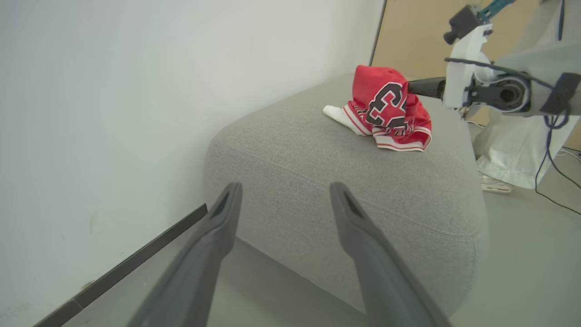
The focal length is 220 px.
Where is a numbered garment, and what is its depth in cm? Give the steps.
Location: (386, 107)
Edge pixels: (352, 87), (431, 136)
Size in pixels = sqrt((431 - 352)^2 + (136 - 87)^2) = 93 px
Real size: about 16.3 cm
Distance = focal length * real size / size in pixels = 220 * 16.3 / 93 = 38.6 cm
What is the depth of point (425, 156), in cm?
39.0
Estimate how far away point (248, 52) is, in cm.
60.3
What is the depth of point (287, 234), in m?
0.396
